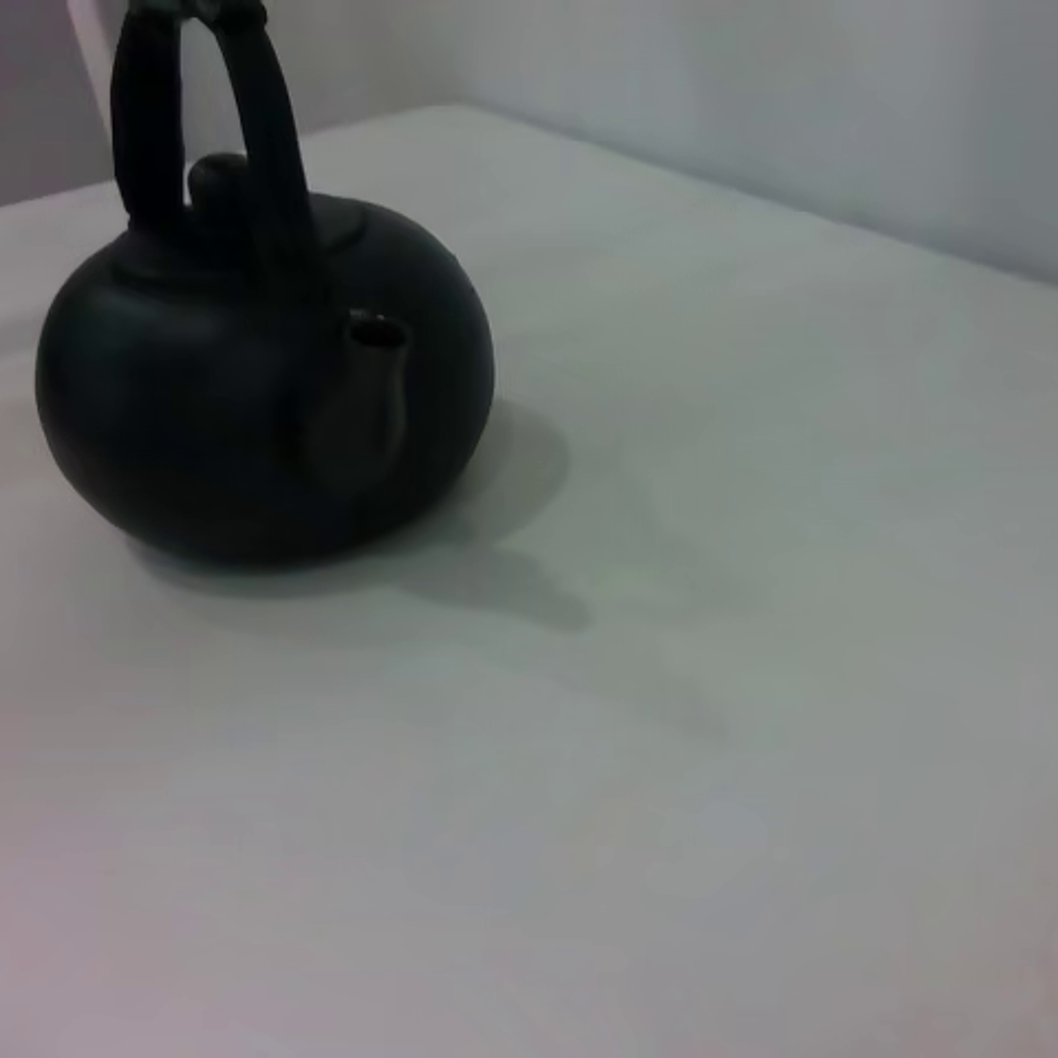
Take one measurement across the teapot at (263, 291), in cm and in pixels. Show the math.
Real size ≈ 11.3 cm
Edge pixels: (101, 249), (491, 351)
Size in pixels = √((491 − 101)² + (351 − 249)²) = 403 px
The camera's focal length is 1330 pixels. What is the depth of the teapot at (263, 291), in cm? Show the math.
Depth = focal length × real size ÷ size in pixels = 1330 × 11.3 ÷ 403 = 37.3 cm
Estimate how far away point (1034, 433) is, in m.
0.41
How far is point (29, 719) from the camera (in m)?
0.34
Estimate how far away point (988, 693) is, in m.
0.31
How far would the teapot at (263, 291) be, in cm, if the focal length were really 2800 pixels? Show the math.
Depth = focal length × real size ÷ size in pixels = 2800 × 11.3 ÷ 403 = 78.5 cm
